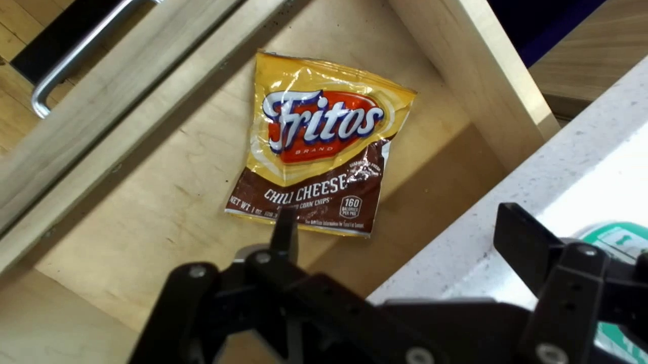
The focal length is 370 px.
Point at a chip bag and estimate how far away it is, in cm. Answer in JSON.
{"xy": [331, 110], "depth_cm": 28.4}
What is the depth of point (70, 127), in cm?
17.0
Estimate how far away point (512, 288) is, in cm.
18.5
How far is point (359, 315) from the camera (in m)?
0.085
